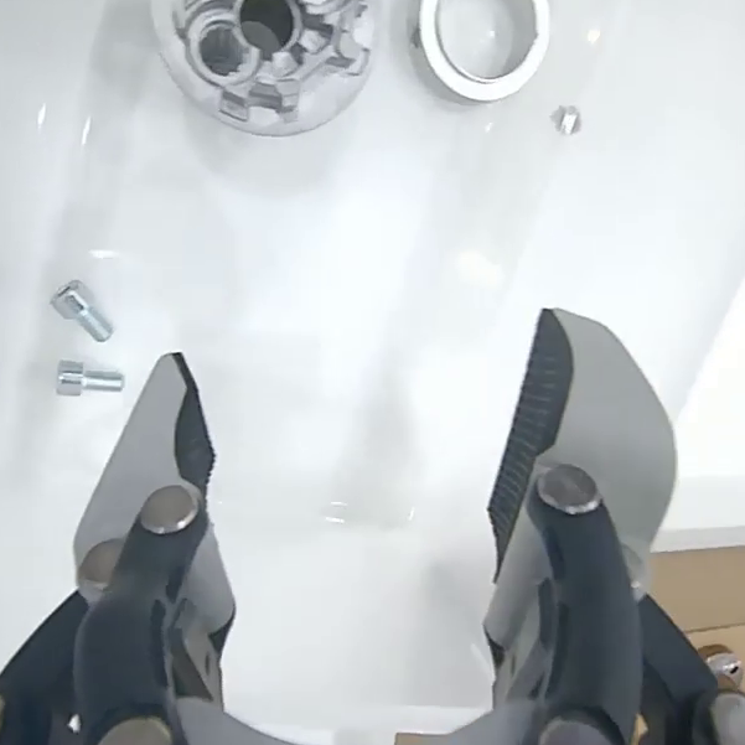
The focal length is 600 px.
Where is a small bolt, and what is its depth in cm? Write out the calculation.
Location: (78, 381)
Edges: (58, 377), (124, 382)
Apparent size = √((124 - 58)² + (382 - 377)²) = 66 px
Physical size ≈ 2.2 cm
Distance from the camera = focal length · physical size / apparent size = 600 · 2.2 / 66 = 20.0 cm
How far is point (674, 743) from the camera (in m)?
0.068
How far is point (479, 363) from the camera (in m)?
0.257
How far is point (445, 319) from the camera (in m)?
0.247
